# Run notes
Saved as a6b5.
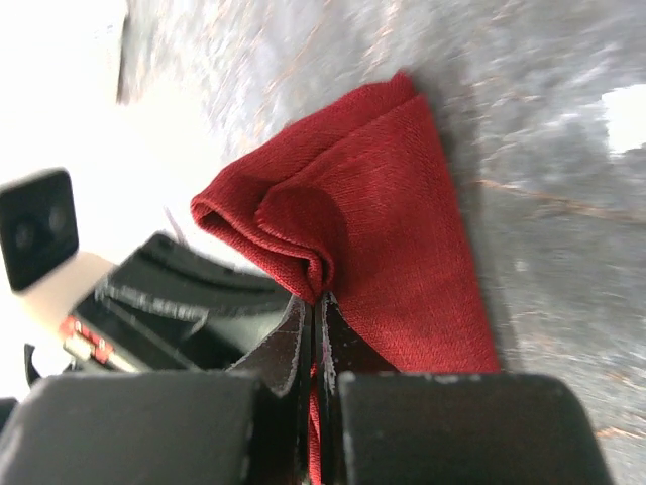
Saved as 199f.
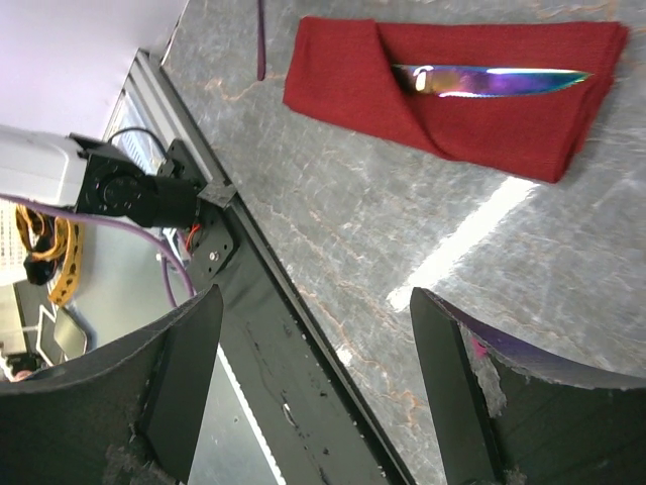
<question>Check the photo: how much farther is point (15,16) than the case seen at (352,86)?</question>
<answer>0.204 m, approximately.</answer>
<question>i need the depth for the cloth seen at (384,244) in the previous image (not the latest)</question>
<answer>0.136 m.</answer>
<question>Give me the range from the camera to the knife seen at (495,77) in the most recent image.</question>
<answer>About 0.256 m from the camera.</answer>
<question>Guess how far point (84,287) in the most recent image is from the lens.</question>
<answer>I'd say 0.747 m.</answer>
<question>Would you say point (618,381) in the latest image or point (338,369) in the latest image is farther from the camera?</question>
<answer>Point (338,369) in the latest image is more distant.</answer>
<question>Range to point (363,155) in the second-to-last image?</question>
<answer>Roughly 0.128 m.</answer>
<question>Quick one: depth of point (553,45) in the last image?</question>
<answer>I'd say 0.230 m.</answer>
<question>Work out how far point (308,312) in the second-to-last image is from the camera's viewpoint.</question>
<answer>0.118 m.</answer>
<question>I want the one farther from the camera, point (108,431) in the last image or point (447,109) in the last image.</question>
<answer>Point (447,109) in the last image, by depth.</answer>
